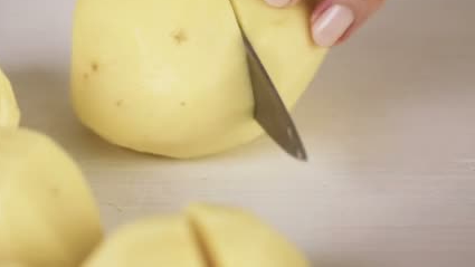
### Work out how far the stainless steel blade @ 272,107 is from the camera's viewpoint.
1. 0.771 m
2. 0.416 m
2. 0.416 m

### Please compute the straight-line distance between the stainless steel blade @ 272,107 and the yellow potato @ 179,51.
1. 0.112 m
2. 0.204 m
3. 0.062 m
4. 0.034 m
4. 0.034 m

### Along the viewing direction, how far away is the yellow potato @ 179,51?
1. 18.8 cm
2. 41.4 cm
2. 41.4 cm

